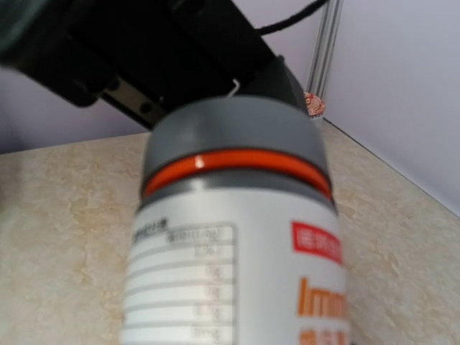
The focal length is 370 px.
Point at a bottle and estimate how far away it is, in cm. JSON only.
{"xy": [235, 264], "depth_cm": 6.2}
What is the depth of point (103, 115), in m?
0.702
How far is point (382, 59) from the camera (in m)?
0.714
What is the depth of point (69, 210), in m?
0.493
